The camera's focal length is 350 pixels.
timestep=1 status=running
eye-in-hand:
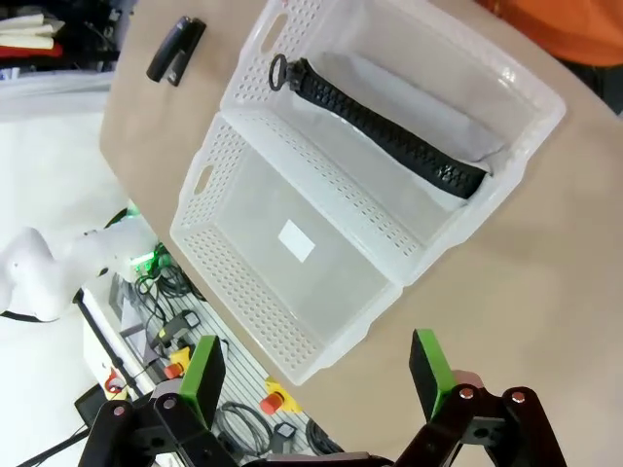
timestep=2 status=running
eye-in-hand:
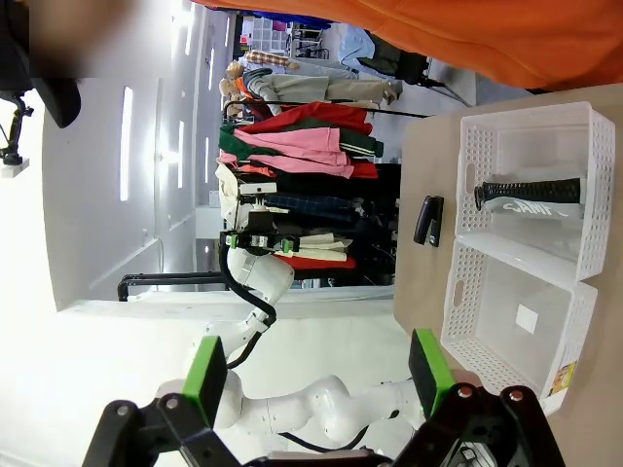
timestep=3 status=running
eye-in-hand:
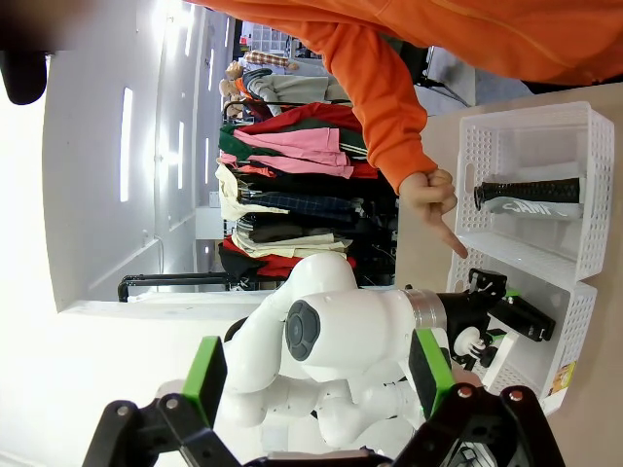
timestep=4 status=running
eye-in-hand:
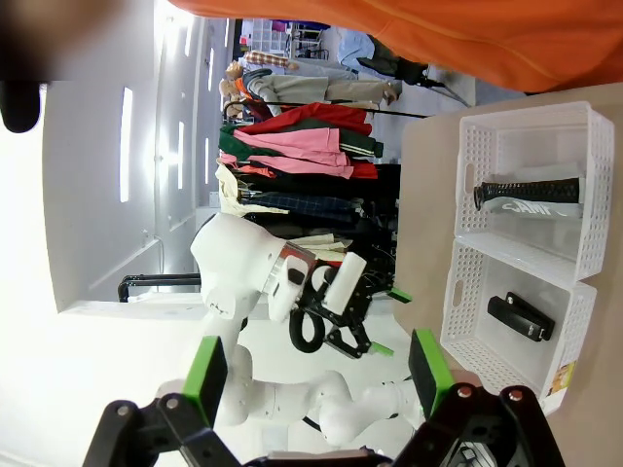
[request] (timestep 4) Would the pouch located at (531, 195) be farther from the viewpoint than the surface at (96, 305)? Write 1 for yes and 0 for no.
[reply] 0
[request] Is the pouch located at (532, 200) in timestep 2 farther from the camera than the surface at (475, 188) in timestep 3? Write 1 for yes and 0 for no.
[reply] 0
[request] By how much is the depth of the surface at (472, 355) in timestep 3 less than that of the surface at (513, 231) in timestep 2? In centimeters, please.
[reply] 15.4
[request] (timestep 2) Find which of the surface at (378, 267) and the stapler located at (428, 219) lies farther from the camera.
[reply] surface at (378, 267)
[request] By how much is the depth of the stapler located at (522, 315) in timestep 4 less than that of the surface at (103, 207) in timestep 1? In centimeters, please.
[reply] 145.3
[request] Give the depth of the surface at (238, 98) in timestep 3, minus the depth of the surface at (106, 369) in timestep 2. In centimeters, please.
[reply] 162.7
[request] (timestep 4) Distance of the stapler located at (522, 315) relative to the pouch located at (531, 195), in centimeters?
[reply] 19.7
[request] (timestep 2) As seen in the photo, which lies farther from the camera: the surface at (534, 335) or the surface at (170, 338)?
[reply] surface at (170, 338)
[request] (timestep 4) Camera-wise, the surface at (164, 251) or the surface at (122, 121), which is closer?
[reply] surface at (122, 121)
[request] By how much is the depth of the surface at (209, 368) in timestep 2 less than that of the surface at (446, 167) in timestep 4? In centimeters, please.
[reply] 63.1
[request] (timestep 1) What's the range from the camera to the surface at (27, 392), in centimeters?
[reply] 157.5
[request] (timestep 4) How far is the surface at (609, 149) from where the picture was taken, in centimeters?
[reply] 30.6
